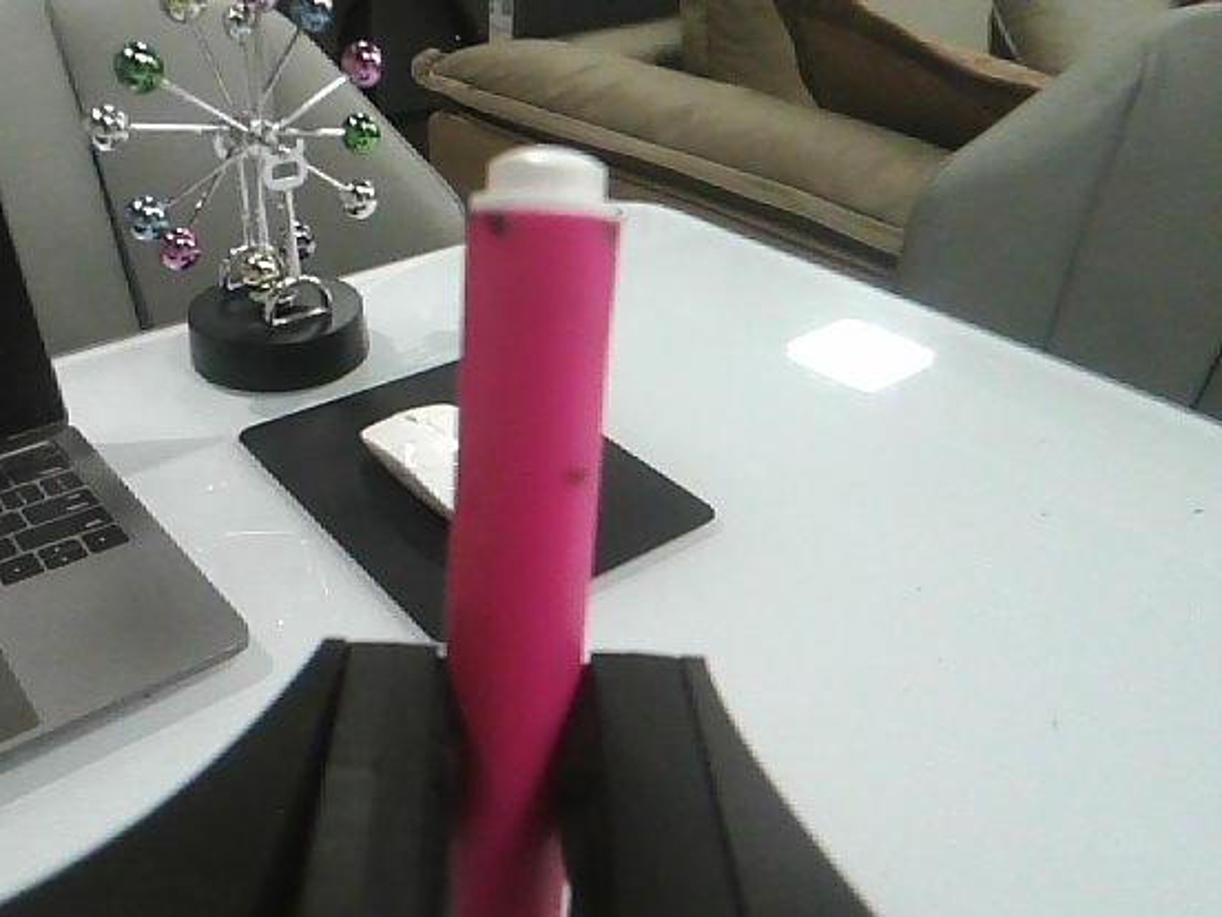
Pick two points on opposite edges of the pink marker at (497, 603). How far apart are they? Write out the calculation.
Real size: about 1.3 cm
Opposite edges: (448, 600), (585, 611)
Size in pixels = sqrt((585 - 448)^2 + (611 - 600)^2) = 137 px
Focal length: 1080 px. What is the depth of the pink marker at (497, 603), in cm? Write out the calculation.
Depth = focal length * real size / size in pixels = 1080 * 1.3 / 137 = 10.2 cm
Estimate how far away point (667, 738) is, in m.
0.098
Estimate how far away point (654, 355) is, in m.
0.668
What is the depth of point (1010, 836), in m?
0.376
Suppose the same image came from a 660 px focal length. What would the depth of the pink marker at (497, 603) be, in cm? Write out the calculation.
Depth = focal length * real size / size in pixels = 660 * 1.3 / 137 = 6.3 cm
